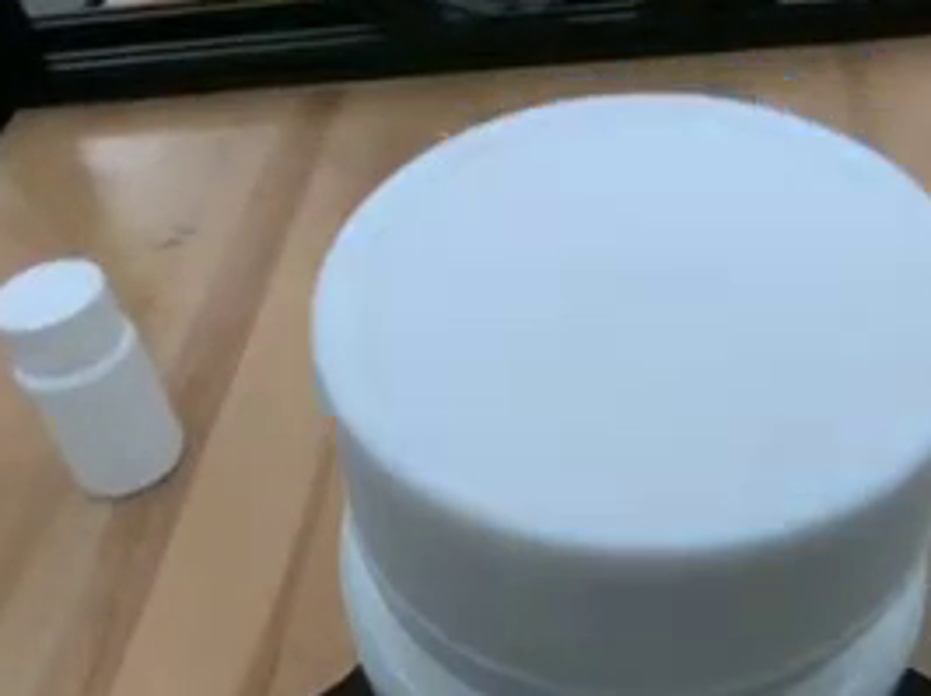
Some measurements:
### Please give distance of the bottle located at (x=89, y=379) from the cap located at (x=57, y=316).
approx. 21 millimetres

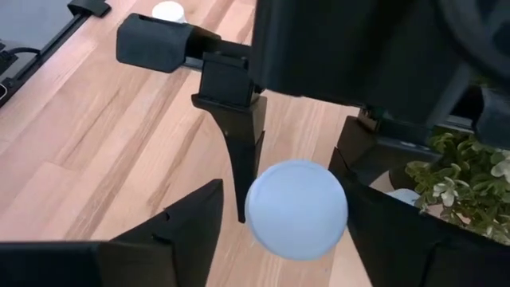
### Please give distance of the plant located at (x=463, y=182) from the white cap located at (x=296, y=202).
approx. 127 millimetres

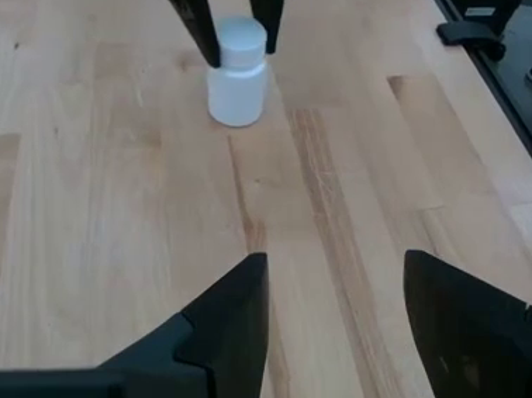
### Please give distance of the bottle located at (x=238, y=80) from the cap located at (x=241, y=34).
approx. 30 millimetres

